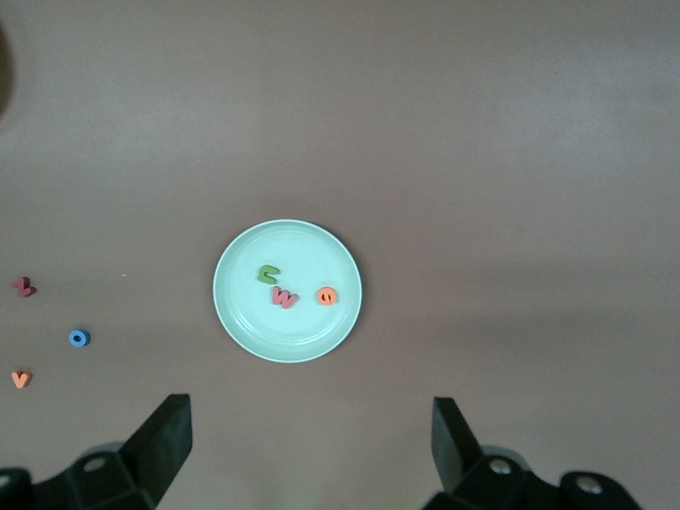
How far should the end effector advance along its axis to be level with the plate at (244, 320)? 40.3 cm.
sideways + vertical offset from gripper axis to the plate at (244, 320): The gripper should go 12.1 cm to the left and 7.6 cm down.
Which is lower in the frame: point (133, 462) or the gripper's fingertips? Point (133, 462) is lower in the frame.
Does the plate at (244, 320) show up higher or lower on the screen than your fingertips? The plate at (244, 320) is higher in the image.
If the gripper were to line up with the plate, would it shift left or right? I'm going with left.
